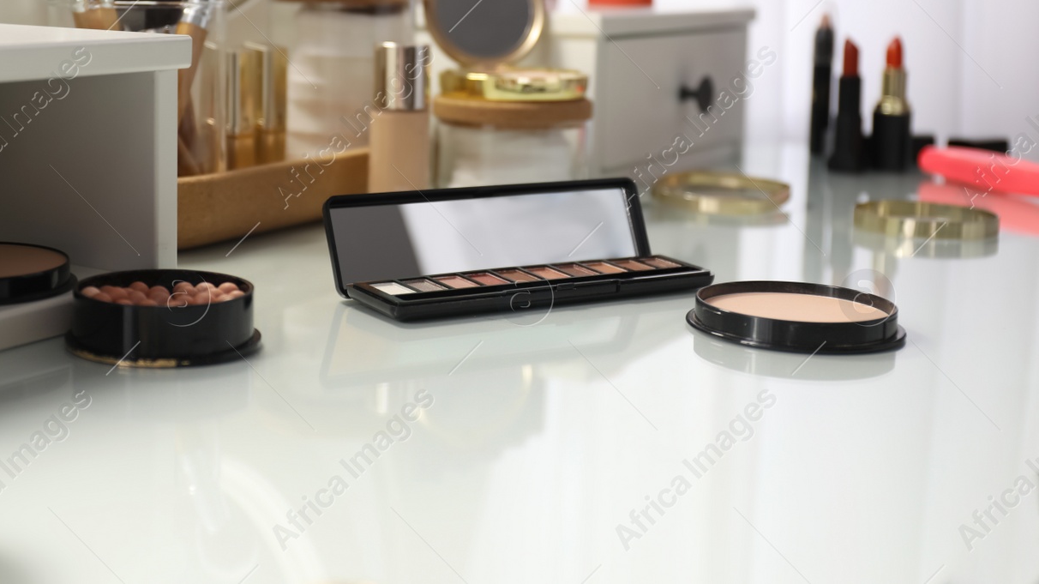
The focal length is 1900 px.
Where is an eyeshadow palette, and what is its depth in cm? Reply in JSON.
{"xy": [497, 249], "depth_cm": 81.0}
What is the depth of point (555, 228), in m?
0.825
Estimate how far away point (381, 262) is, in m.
0.788
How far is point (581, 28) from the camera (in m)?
1.088
